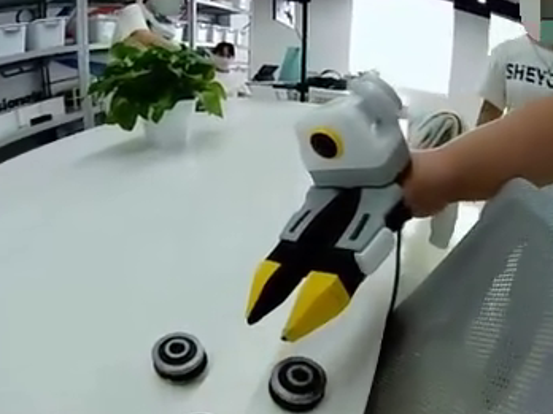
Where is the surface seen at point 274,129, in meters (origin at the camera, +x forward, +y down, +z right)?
(1.088, -0.257, -0.006)

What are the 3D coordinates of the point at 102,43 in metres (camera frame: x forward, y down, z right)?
(2.181, -1.366, -1.305)

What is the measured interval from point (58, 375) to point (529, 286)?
1.238ft

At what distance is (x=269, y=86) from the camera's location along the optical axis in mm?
2220

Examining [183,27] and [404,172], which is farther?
[183,27]

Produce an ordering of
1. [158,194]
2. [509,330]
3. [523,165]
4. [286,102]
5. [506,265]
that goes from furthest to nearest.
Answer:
[286,102] > [158,194] > [523,165] > [506,265] > [509,330]

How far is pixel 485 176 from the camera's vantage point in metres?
0.265

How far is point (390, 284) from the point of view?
0.367 meters

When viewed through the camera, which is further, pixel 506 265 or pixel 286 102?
pixel 286 102

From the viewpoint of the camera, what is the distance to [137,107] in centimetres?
78.5

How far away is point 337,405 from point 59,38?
259.4cm

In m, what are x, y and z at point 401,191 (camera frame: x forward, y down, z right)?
(0.233, -0.014, 0.090)

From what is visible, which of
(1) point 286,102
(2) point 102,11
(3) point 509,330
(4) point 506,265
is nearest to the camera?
(3) point 509,330

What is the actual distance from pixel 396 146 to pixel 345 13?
5.546 m

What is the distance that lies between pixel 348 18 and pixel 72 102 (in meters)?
4.212

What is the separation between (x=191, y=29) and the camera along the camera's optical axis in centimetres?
313.3

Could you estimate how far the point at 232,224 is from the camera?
473 millimetres

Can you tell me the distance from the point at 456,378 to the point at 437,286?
0.105 metres

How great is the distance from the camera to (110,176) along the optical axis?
663mm

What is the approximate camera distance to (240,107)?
1561mm

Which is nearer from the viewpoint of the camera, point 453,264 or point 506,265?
point 506,265

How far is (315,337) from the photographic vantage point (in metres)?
0.286

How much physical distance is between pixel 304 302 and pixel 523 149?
24.5cm
